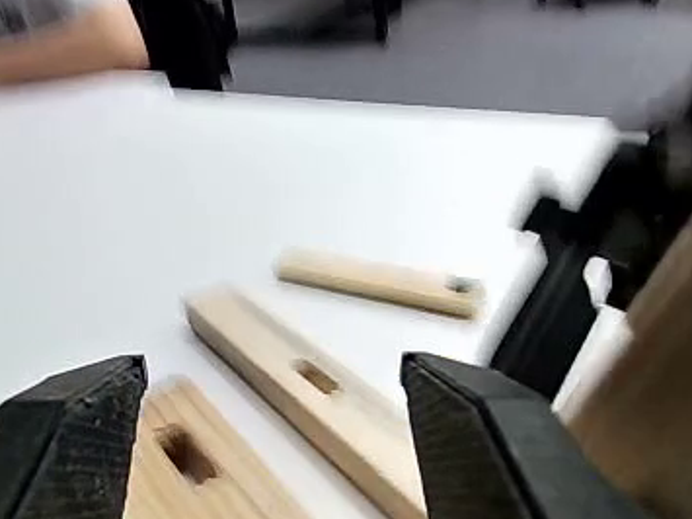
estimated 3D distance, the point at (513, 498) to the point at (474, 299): 29.6 centimeters
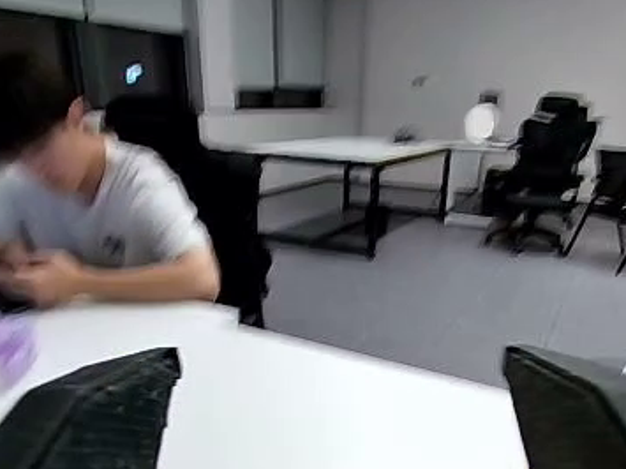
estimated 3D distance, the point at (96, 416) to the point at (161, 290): 95.9 centimeters
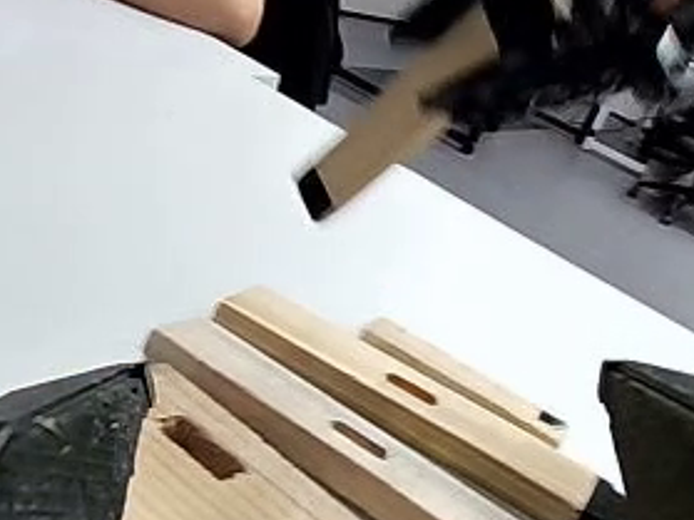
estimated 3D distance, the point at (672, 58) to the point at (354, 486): 20.8 centimeters
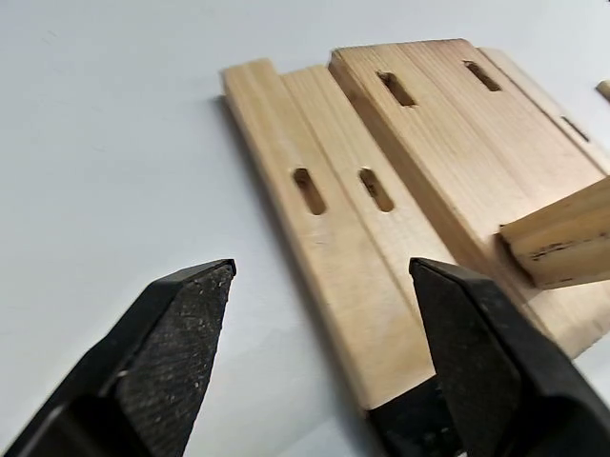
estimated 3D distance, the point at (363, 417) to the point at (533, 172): 18.1 centimeters
